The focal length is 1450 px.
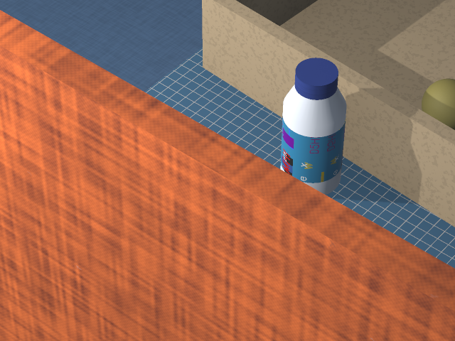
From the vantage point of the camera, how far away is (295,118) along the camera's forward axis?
1.017 m

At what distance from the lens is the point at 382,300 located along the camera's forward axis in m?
0.632

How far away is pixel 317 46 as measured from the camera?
1181mm

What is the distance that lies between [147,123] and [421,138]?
37.7cm

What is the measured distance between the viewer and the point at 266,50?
1093 mm

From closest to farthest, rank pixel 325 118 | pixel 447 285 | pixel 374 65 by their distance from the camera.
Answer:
1. pixel 447 285
2. pixel 325 118
3. pixel 374 65

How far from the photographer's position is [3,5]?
7.360ft

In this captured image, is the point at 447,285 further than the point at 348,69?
No

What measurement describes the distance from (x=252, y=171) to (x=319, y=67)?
361 millimetres

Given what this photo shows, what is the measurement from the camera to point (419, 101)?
113.4 cm

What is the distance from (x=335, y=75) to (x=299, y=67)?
0.086 feet

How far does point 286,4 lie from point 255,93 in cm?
9.9

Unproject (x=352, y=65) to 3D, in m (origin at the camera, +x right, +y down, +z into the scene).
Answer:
(0.100, -0.085, 1.165)

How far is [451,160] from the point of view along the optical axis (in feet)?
3.303

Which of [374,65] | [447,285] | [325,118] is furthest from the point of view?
[374,65]

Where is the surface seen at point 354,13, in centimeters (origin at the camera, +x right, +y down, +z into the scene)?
(10.6, -13.2, 121.2)

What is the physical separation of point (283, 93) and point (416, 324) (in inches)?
19.65

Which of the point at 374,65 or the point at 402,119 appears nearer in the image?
the point at 402,119

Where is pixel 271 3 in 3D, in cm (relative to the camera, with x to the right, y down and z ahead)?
(3.5, -13.5, 117.2)

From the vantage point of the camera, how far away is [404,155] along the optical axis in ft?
3.415

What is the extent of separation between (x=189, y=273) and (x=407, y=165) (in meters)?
0.356

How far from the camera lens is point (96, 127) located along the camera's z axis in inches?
27.82
